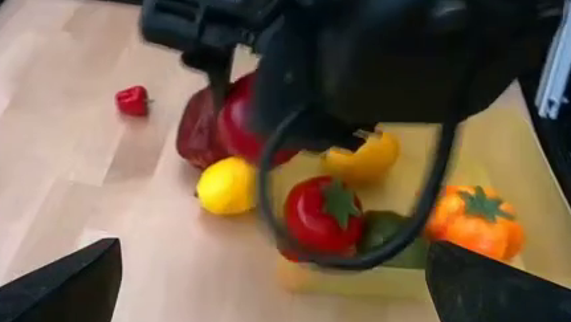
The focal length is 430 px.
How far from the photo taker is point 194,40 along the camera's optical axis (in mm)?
231

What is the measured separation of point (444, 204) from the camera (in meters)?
0.385

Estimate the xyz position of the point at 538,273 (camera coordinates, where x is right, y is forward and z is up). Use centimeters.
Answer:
(22.7, 40.7, -10.3)

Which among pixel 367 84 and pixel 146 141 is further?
pixel 146 141

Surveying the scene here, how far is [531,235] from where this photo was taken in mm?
423

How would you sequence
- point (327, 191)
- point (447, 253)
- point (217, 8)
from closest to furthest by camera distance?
point (447, 253) → point (217, 8) → point (327, 191)

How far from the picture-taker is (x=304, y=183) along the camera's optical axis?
36.8 cm

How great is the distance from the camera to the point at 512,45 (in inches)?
5.34

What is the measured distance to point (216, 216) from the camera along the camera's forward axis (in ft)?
1.332

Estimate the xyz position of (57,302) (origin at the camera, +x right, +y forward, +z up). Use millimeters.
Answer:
(-40, 69, -25)

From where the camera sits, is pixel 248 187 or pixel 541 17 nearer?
pixel 541 17

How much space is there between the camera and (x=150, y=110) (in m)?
0.482

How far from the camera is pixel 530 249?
421 mm

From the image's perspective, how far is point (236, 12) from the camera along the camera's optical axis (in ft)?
0.782

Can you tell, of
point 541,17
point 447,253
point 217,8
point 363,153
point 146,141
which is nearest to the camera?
point 447,253

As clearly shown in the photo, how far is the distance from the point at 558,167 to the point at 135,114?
18.77 inches

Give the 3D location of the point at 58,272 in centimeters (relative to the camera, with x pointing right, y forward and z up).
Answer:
(-4.3, 7.6, -2.1)

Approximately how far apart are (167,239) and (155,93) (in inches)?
7.77

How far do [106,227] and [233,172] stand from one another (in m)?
0.130

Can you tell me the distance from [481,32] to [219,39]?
0.147m

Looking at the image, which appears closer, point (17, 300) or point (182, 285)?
point (17, 300)

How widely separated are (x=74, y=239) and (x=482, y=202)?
36.0 centimetres

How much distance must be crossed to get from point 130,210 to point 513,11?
354mm
